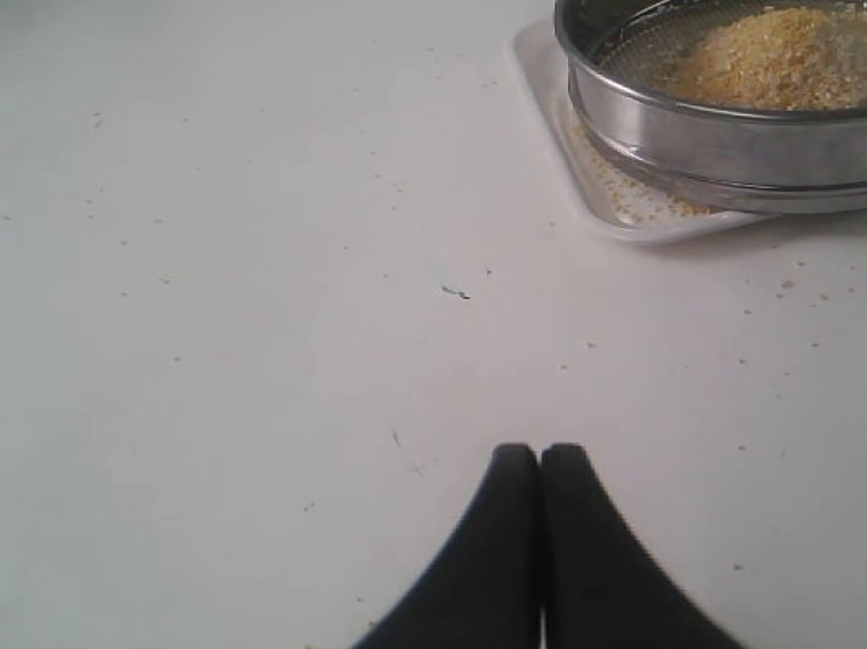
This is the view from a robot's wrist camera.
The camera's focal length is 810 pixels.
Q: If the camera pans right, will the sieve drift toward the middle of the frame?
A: yes
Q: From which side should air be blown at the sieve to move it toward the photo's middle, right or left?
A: right
